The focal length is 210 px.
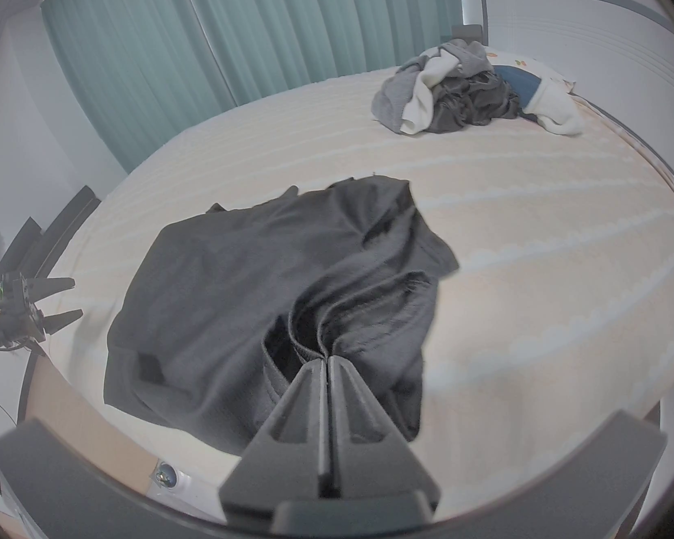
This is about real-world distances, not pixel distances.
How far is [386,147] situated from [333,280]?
248mm

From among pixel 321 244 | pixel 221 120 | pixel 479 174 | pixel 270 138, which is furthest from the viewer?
pixel 221 120

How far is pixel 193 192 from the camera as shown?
33.2 centimetres

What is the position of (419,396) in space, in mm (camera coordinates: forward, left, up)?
(104, -46, -70)

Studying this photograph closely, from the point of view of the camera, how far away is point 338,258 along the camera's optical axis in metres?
0.153

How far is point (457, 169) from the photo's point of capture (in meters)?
0.220

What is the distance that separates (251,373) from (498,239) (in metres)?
0.213

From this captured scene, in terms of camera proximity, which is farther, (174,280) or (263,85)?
(263,85)

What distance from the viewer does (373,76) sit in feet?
2.315

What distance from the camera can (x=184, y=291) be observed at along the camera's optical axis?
159 millimetres

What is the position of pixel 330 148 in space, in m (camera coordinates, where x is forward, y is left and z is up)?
(0.306, 0.009, 0.192)

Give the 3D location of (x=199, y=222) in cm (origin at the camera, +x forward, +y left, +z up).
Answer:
(19.9, 15.0, 4.9)

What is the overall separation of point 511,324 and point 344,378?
0.121m

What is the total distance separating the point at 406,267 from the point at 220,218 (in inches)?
7.33

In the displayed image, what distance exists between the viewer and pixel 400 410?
97 millimetres

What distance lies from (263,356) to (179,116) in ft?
6.959

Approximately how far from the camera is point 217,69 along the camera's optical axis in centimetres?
96.2

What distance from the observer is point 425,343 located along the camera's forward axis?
124 millimetres

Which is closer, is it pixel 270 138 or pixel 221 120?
pixel 270 138

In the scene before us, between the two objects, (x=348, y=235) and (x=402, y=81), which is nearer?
(x=348, y=235)

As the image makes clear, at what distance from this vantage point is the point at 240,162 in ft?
1.177

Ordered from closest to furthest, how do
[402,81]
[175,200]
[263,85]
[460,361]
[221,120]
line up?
[460,361]
[402,81]
[175,200]
[221,120]
[263,85]

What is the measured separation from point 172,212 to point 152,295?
0.741ft
